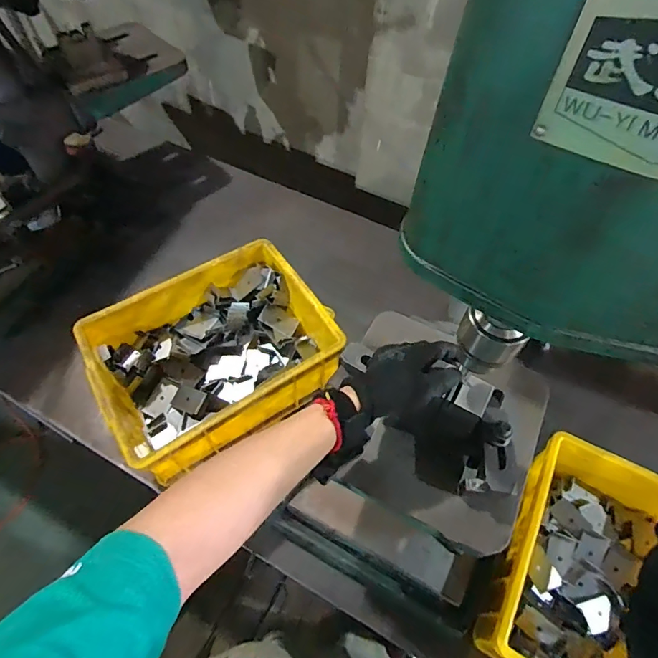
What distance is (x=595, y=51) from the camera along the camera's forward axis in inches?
5.40

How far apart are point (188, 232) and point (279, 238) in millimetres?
242

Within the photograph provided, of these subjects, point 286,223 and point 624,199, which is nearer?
point 624,199

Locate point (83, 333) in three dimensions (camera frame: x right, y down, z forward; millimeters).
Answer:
(-352, 7, 631)

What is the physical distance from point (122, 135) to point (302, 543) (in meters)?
1.537

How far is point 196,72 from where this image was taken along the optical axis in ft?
4.737

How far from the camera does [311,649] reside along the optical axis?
112.5cm

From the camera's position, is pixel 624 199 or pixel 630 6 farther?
pixel 624 199

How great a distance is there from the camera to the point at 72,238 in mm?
961

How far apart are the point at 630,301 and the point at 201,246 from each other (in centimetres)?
106.6

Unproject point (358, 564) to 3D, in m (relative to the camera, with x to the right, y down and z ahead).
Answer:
(0.045, 0.357, 0.666)

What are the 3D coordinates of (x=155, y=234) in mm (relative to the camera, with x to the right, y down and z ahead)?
(-432, -235, 1096)

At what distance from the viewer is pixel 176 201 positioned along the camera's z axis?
115.6cm

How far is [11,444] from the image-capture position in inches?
53.55

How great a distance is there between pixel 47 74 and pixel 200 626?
1310 millimetres

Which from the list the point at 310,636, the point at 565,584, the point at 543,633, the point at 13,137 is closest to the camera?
the point at 543,633

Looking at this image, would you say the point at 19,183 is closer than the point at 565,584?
No

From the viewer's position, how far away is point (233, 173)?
3.801 feet

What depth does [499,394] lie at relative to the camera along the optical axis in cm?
57.2

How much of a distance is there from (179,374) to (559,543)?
65.9 cm

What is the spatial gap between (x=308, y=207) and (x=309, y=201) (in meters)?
0.016

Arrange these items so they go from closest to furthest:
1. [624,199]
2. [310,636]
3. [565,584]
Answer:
1. [624,199]
2. [565,584]
3. [310,636]

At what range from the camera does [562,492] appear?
743 millimetres
